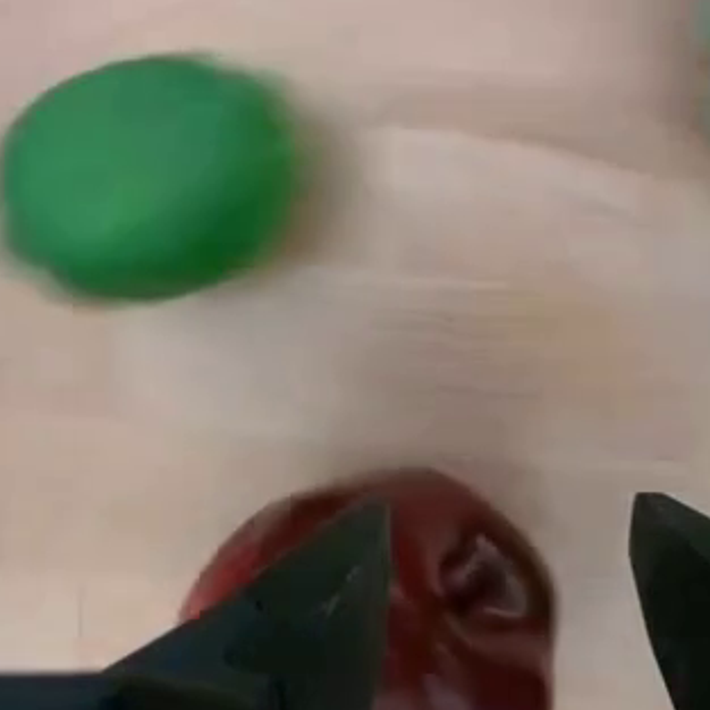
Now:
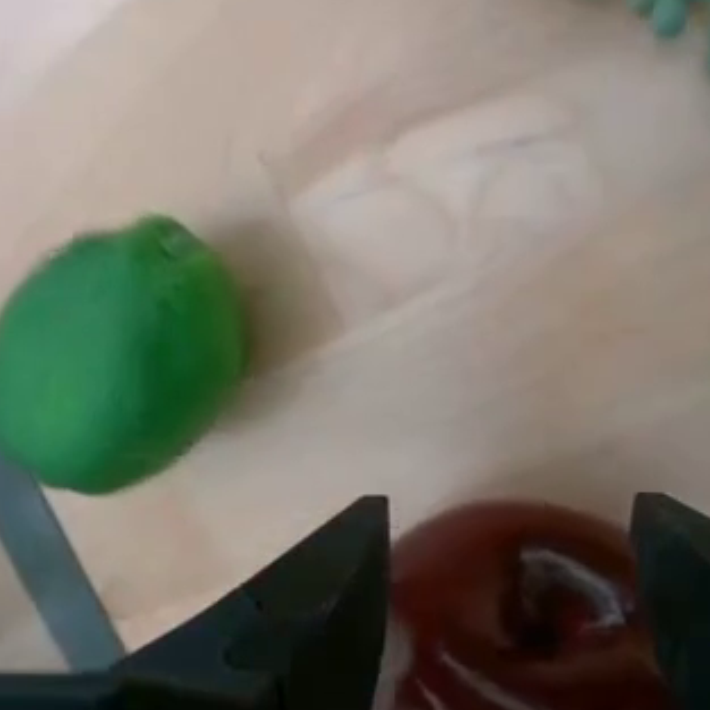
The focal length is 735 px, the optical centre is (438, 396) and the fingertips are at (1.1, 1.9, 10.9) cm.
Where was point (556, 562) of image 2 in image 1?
[495, 556]
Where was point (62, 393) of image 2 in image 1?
[119, 201]
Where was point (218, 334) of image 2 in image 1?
[266, 218]
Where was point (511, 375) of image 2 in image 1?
[484, 378]
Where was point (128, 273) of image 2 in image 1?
[228, 124]
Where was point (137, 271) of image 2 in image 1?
[239, 127]
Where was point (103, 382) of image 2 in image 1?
[156, 209]
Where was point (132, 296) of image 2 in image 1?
[227, 150]
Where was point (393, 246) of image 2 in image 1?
[446, 220]
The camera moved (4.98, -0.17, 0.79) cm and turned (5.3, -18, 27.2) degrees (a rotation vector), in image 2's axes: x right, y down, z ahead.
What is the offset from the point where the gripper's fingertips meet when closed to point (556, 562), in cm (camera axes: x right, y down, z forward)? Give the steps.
Same point in image 1: (495, 556)
Lens distortion: small
Without the rotation = (495, 556) rotated by (-5.3, 18, -27.2) degrees = (832, 538)
Disparity in x = 832 - 556 = 276 px
Pixels from centre = 832 - 438 = 394 px
Depth = (focal length × move right - pixels from centre × move ahead) / disparity = (735 × 4.98 - 394 × 0.79) / 276 = (3660.3 - 311.26) / 276 = 3349.04 / 276 = 12.1 cm
Right of the camera = (x - centre x) × depth / focal length = (556 - 438) × 12.1 / 735 = 1.9 cm
Down from the camera = (y - centre y) × depth / focal length = (562 - 396) × 12.1 / 735 = 2.7 cm
Offset = (right, down, depth) - fingertips = (1.9, 2.7, 12.1) - (1.1, 1.9, 10.9) = (0.8, 0.8, 1.2) cm
Between the fingers? maybe
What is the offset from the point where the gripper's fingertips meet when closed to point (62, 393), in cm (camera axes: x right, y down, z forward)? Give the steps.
Same point in image 1: (119, 201)
Lens distortion: small
Without the rotation = (119, 201) rotated by (-5.3, 18, -27.2) degrees = (330, 383)
Disparity in x = 330 - 62 = 268 px
Pixels from centre = 330 - 438 = -108 px
Depth = (focal length × move right - pixels from centre × move ahead) / disparity = (735 × 4.98 - (-108) × 0.79) / 268 = (3660.3 - (-85.32)) / 268 = 3745.62 / 268 = 14.0 cm
Right of the camera = (x - centre x) × depth / focal length = (62 - 438) × 14.0 / 735 = -7.2 cm
Down from the camera = (y - centre y) × depth / focal length = (393 - 396) × 14.0 / 735 = -0.1 cm
Offset = (right, down, depth) - fingertips = (-7.2, -0.1, 14.0) - (1.1, 1.9, 10.9) = (-8.3, -2.0, 3.1) cm
Between the fingers? no
